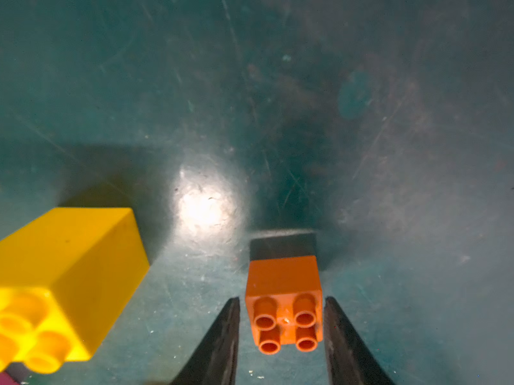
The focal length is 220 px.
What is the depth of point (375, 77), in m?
0.074
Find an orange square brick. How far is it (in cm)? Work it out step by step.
Position in the image: (282, 290)
Opposite edges: (247, 309), (322, 302)
Span in the image = √((322 - 247)² + (309 - 302)²) = 75 px
Actual span ≈ 2.9 cm
Distance = focal length × actual span / span in the image = 220 × 2.9 / 75 = 8.5 cm
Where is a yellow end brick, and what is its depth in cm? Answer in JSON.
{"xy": [49, 286], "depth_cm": 5.8}
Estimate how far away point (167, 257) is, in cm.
10.5
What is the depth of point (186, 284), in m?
0.113
